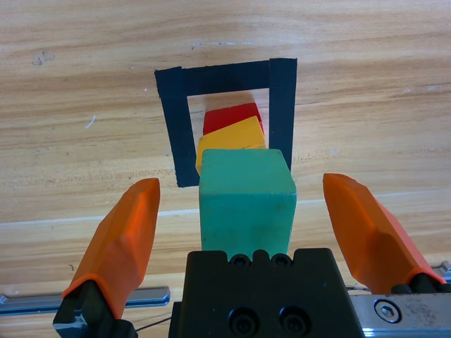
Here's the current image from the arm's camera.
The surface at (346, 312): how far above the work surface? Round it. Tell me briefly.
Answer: Measured up from the work surface, the surface at (346, 312) is at 0.17 metres.
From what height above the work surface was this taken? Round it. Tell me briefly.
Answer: The camera is 0.21 metres above the work surface.
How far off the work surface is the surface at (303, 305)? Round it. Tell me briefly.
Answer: The surface at (303, 305) is 0.17 metres above the work surface.
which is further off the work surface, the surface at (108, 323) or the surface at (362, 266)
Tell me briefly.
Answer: Of the surface at (108, 323) and the surface at (362, 266), the surface at (108, 323) is higher.
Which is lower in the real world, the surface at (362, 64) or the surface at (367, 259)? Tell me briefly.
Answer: Of the surface at (362, 64) and the surface at (367, 259), the surface at (362, 64) is lower.
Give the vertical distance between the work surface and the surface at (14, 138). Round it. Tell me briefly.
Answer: Relative to the work surface, the height of the surface at (14, 138) is 0.00 metres.
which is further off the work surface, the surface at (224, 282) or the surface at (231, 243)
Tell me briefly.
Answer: The one that's higher is the surface at (224, 282).
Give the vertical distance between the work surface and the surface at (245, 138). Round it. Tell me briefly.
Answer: Relative to the work surface, the height of the surface at (245, 138) is 0.07 metres.
